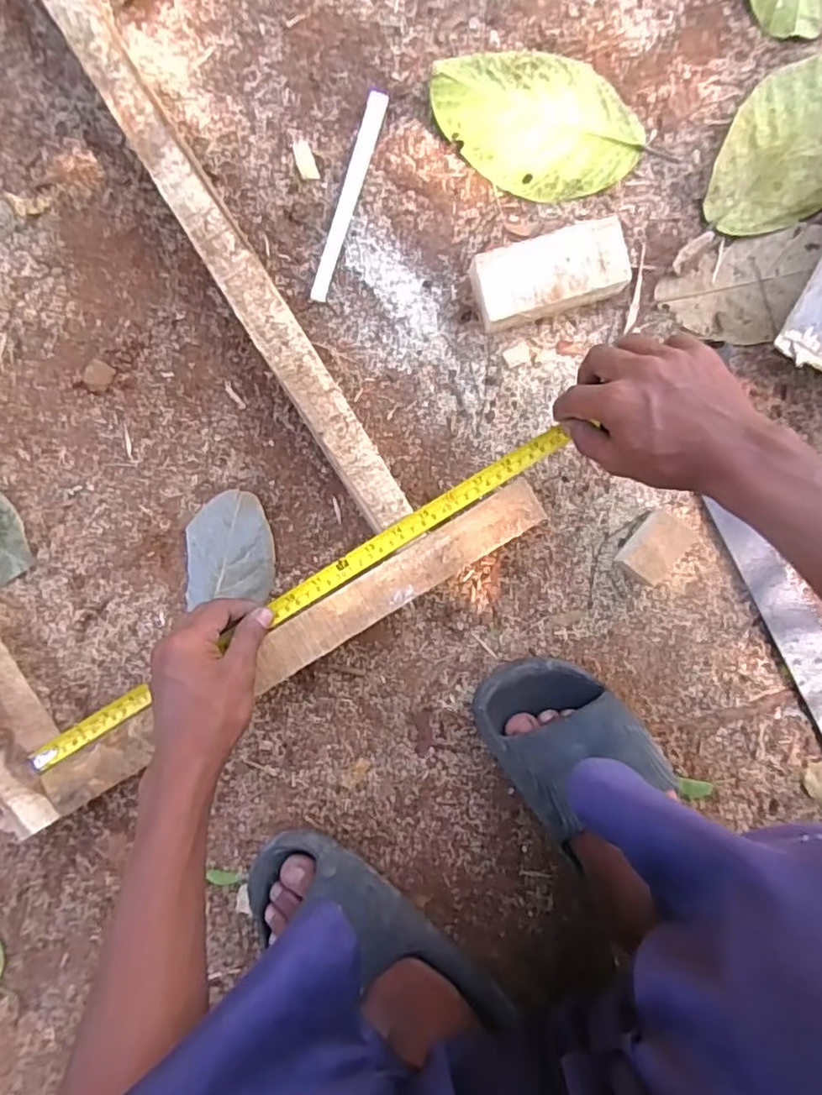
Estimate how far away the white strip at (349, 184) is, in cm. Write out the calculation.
Endpoints: (381, 92), (318, 303)
Physical size ≈ 19.2 cm
Apparent size = √((381 - 318)² + (303 - 92)²) = 220 px
Focal length ≈ 620 px
Depth = focal length · physical size / apparent size = 620 · 19.2 / 220 = 54.1 cm
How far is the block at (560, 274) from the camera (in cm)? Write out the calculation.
Endpoints: (474, 298), (627, 249)
Physical size ≈ 13.6 cm
Apparent size = √((627 - 474)² + (298 - 249)²) = 161 px
Depth = focal length · physical size / apparent size = 620 · 13.6 / 161 = 52.4 cm
